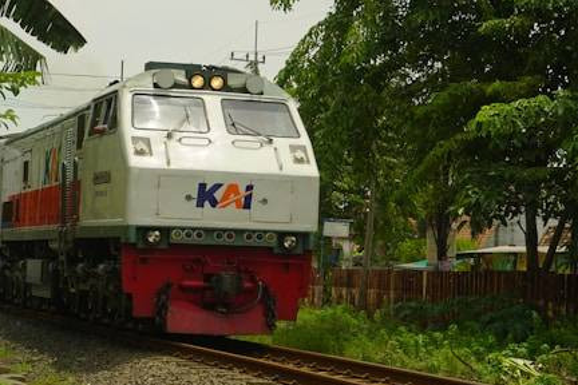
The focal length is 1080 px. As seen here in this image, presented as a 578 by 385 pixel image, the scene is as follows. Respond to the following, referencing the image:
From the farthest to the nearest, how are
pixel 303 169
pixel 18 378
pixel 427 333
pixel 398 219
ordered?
pixel 398 219 → pixel 427 333 → pixel 303 169 → pixel 18 378

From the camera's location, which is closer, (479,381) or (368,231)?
(479,381)

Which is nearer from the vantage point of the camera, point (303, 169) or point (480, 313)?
point (303, 169)

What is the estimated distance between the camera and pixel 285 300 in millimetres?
13901

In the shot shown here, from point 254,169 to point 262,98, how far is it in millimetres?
1436

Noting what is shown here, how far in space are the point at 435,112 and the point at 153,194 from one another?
5.62 m

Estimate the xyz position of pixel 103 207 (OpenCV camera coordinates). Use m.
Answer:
(-2.40, 0.20, 13.95)

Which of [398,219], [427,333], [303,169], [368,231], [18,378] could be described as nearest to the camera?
[18,378]

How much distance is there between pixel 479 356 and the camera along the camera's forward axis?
1418cm

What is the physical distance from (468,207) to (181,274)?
5053mm

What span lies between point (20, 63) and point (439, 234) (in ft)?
64.3

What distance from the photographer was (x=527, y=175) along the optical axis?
50.9 ft

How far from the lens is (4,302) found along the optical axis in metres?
22.9

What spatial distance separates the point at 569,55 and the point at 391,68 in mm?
3255

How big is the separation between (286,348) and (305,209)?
2407mm

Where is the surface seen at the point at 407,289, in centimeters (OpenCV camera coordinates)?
(243, 199, 2235)

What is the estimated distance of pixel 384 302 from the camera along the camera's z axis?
23.2 metres

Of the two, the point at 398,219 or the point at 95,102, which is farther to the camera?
the point at 398,219

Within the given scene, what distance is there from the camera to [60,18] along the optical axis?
43.0 feet

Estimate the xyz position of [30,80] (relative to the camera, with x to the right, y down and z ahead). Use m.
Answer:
(-1.55, -0.67, 6.46)

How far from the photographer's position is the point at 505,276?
1831 centimetres

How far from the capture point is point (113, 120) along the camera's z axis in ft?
45.7

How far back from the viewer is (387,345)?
15.4 m
